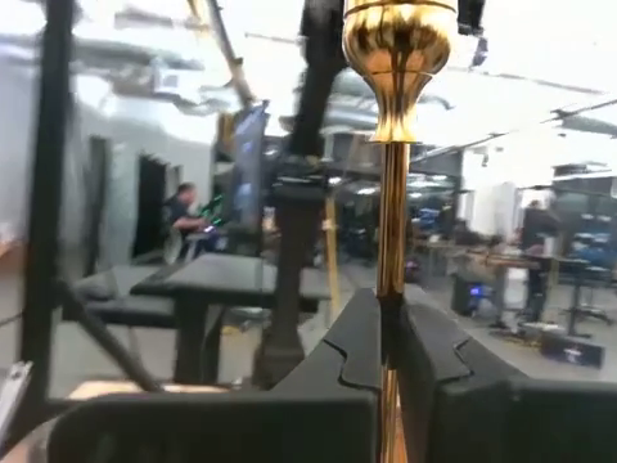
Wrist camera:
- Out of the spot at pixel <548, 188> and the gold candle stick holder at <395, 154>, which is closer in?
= gold candle stick holder at <395, 154>
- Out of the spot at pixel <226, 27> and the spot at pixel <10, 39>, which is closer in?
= spot at pixel <226, 27>
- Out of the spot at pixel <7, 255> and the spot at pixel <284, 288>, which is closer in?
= spot at pixel <284, 288>
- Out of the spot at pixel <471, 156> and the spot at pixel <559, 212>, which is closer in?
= spot at pixel <559, 212>
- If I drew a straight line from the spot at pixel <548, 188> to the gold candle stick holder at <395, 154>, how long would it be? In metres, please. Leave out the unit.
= 5.8
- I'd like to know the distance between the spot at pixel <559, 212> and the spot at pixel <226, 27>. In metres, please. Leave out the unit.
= 3.8
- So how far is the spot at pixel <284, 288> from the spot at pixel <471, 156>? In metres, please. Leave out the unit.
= 5.3
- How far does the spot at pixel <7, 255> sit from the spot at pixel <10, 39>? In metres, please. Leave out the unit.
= 2.4
